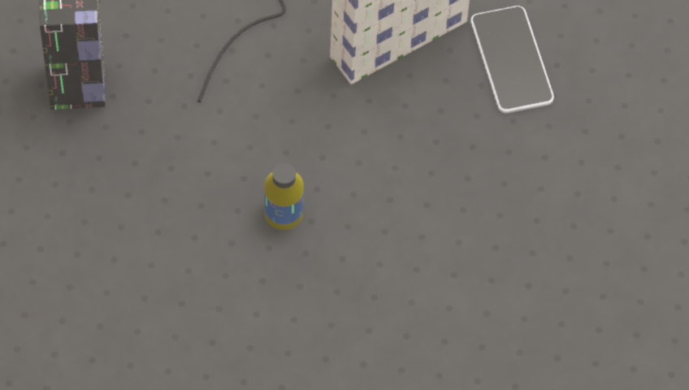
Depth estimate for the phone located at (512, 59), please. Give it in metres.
3.65 m.
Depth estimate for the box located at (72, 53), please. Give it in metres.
3.48 m.
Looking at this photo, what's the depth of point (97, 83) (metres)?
3.55 m.
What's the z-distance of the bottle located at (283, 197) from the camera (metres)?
3.45 m.
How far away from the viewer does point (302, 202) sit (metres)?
3.49 m.
